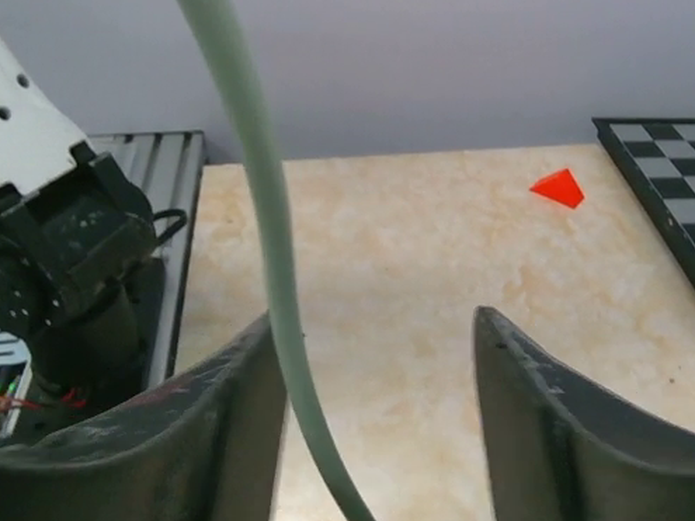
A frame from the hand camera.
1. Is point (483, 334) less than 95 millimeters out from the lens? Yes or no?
no
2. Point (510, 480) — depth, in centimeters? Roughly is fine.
10
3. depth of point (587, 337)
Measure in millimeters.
432
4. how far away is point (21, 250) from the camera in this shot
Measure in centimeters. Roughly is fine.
30
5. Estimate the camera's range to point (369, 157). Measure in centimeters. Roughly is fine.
62
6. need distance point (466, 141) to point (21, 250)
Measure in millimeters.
504
